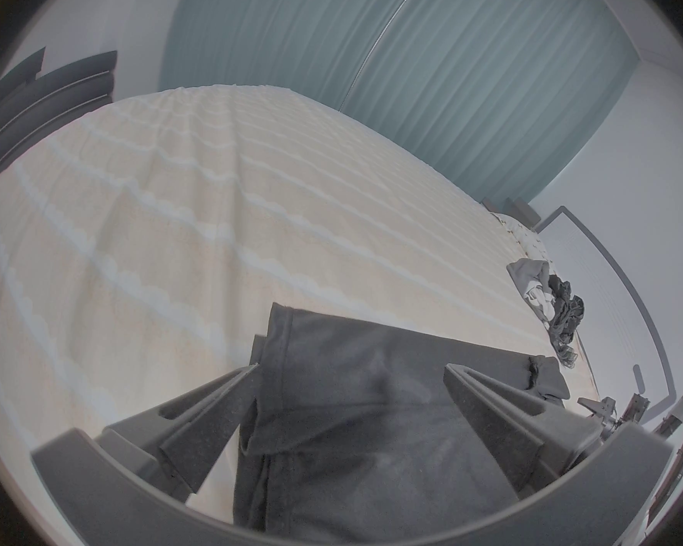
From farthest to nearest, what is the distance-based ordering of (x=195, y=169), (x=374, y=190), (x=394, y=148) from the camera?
(x=394, y=148), (x=374, y=190), (x=195, y=169)

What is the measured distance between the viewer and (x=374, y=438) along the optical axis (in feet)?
0.362

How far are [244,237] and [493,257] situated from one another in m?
0.638

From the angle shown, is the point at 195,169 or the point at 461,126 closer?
the point at 195,169

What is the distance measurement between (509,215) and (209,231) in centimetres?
197.7

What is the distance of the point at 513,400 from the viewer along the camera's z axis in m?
0.047

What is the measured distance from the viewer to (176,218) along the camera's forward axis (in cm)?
14.0

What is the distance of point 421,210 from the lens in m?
0.415

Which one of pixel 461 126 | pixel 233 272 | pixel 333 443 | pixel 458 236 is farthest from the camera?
pixel 461 126

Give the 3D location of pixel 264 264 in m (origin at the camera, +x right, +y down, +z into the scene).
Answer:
(-0.065, -0.007, 0.163)

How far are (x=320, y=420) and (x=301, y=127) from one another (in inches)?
22.19

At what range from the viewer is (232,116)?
308 millimetres

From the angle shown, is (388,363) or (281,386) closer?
(281,386)

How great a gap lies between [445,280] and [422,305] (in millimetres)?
89

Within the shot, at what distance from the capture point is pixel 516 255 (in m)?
0.738

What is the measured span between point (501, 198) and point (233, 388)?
79.46 inches

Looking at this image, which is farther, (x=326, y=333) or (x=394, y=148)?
(x=394, y=148)

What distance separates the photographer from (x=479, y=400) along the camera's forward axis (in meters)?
0.057

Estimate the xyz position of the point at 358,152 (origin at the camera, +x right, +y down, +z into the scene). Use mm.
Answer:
(42, -322, 482)

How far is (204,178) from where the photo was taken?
18.0cm

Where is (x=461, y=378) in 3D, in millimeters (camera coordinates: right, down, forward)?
(53, 47, 73)

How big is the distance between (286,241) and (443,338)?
0.643ft

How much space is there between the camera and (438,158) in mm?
1212
